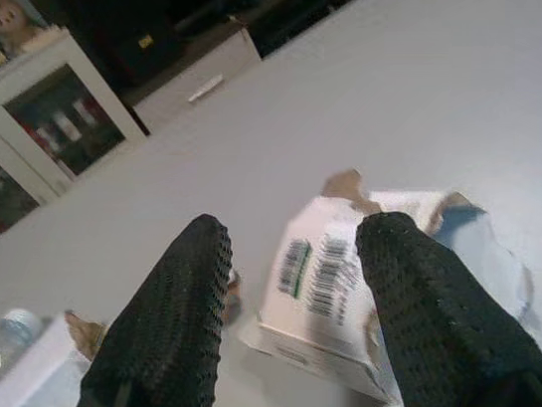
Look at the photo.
Between point (336, 358) and point (406, 220), the object deeper in the scene is point (336, 358).
When point (380, 242) and point (266, 335) are compared by distance to the camera, the closer is point (380, 242).
Of point (415, 225) and point (451, 214), the shallower in depth is point (415, 225).
Point (171, 307) has a depth from the camera of 0.067 m.
The distance of point (415, 225) from point (266, 335) is about 0.127 m.
The actual distance between point (171, 307) and point (336, 358) is close to 0.116 m.
